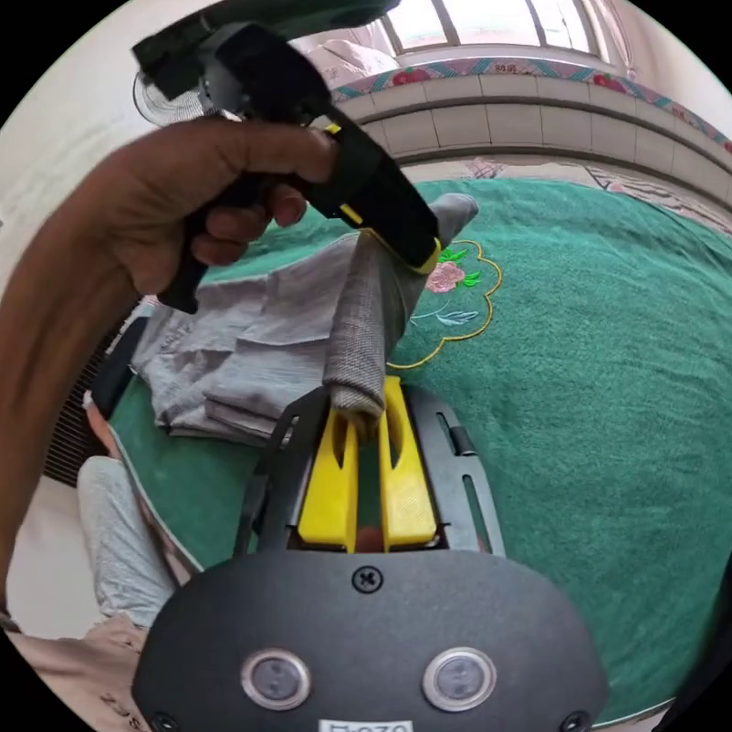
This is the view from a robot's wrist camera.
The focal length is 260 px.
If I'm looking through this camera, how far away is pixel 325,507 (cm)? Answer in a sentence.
The range from the camera to pixel 325,507 is 6.5 cm.

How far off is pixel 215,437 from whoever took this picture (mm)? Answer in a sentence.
Seen from the camera, pixel 215,437 lies at a depth of 334 mm.

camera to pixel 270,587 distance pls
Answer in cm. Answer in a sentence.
Pixel 270,587 sits 4.0 cm from the camera.

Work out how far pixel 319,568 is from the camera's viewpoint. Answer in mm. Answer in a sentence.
The distance between the lens and pixel 319,568 is 44 mm.

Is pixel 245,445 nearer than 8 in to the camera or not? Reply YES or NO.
NO.

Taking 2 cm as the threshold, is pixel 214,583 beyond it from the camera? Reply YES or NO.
YES.

